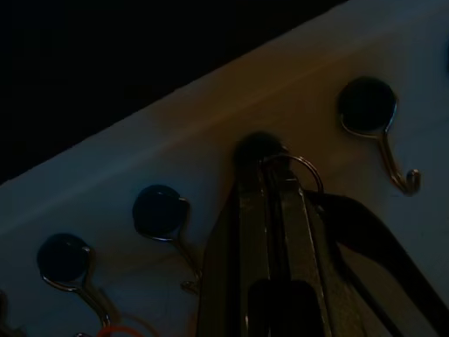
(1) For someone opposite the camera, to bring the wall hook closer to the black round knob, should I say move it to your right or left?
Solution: Right.
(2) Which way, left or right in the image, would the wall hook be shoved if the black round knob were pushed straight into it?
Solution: Right.
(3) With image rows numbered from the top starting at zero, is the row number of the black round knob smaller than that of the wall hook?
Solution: No.
